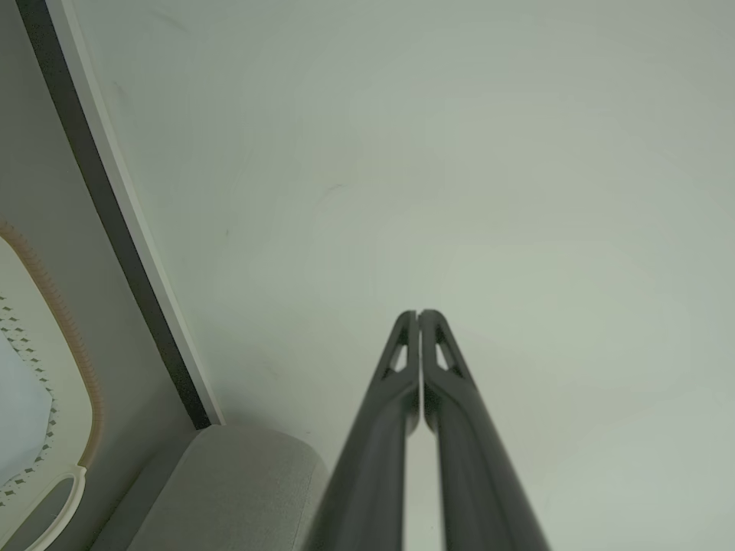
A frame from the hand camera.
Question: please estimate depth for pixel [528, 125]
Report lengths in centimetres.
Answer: 48.6 centimetres

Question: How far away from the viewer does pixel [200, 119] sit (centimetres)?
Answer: 54.1 centimetres

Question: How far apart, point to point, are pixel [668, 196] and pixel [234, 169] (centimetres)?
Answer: 63.0 centimetres

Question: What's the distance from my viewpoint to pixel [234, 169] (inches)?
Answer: 22.4 inches

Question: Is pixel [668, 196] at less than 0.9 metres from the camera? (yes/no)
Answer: yes

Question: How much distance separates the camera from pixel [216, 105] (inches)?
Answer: 20.9 inches

